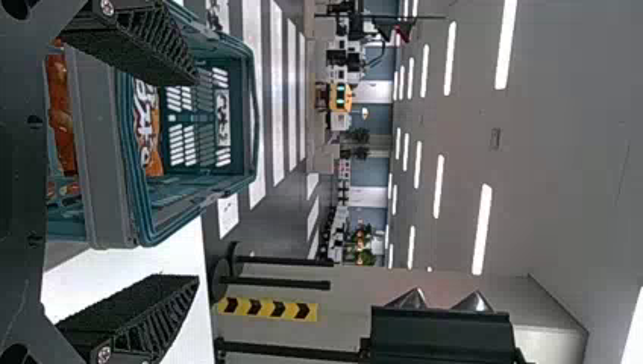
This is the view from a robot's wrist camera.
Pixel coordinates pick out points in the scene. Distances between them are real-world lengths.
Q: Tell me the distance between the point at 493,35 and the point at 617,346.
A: roughly 354.2 centimeters
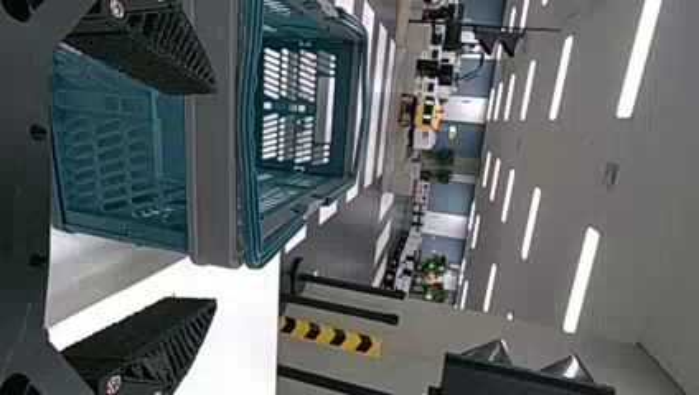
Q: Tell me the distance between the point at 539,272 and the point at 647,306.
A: roughly 259.8 centimeters
